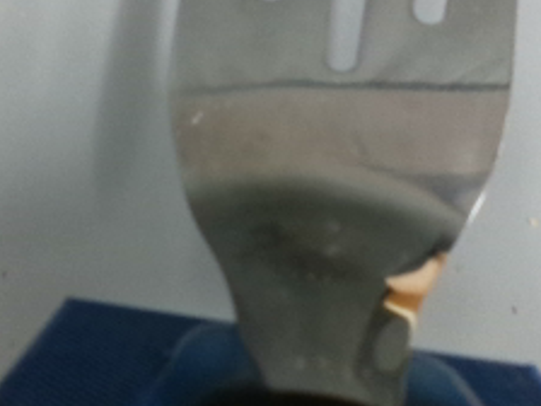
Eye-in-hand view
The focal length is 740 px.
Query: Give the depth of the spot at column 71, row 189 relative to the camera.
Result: 135 mm
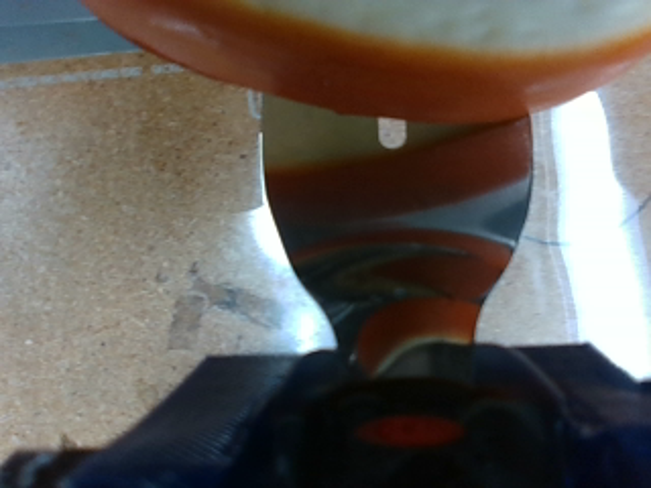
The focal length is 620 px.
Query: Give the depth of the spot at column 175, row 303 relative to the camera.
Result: 250 mm
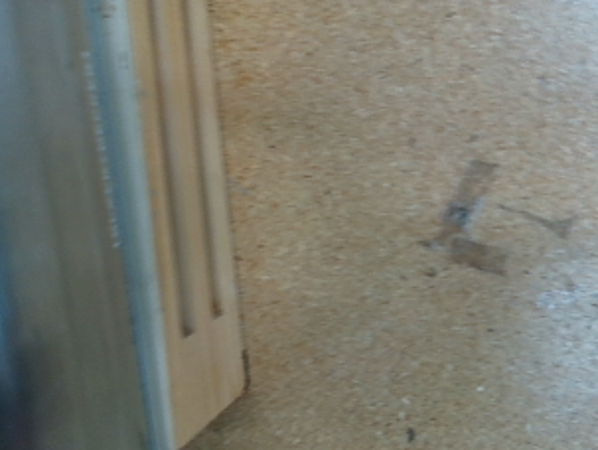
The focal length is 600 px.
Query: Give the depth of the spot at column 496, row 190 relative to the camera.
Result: 246 mm
